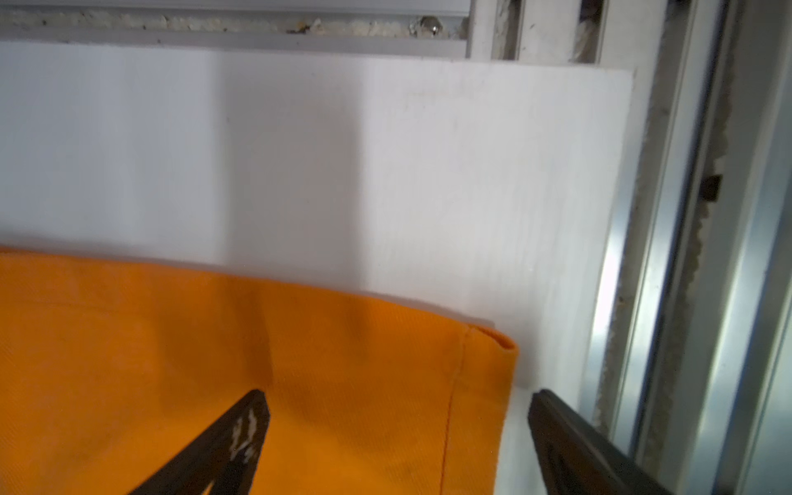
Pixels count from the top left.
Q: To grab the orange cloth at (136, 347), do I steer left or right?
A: Left, that's it.
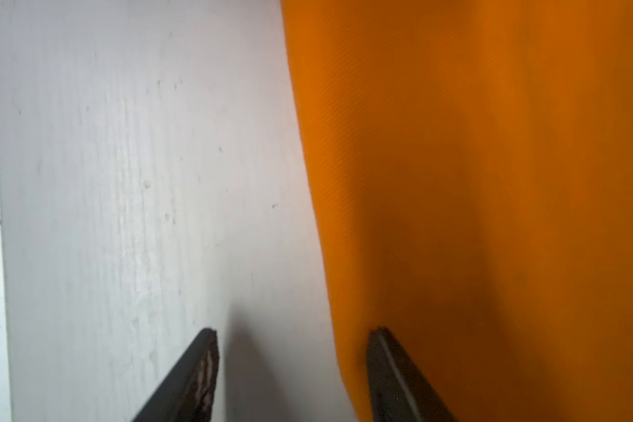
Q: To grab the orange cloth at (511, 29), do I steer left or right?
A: Right, that's it.
